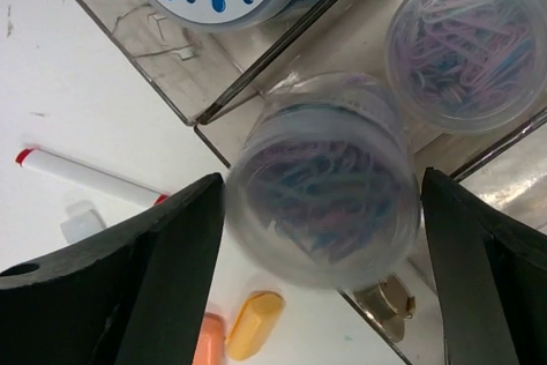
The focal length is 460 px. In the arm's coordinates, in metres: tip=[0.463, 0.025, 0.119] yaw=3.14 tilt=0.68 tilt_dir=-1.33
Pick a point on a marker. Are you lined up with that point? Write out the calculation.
Marker: pixel (32, 158)
Spot straight below the gripper: (323, 181)
Gap right in the picture: about -0.202 m
Gap up in the picture: about -0.027 m (as if seen from straight overhead; perspective puts the point's pixel above the landing spot)
Picture right, in the arm's axes = (cos(yaw), sin(yaw)) = (cos(3.14), sin(3.14)) = (-1.000, 0.002)
Picture up, in the arm's axes = (-sin(yaw), cos(yaw)) = (-0.002, -1.000)
Move = gap right * picture right + gap up * picture up = -0.202 * (-1.000, 0.002) + (-0.027) * (-0.002, -1.000) = (0.202, 0.027) m
New position = tip + move = (0.463, 0.025) + (0.202, 0.027) = (0.665, 0.052) m
Distance to move = sqrt(0.202^2 + 0.027^2) = 0.204 m
Lined up (within 0.02 m)? 0.204 >= 0.02, so no
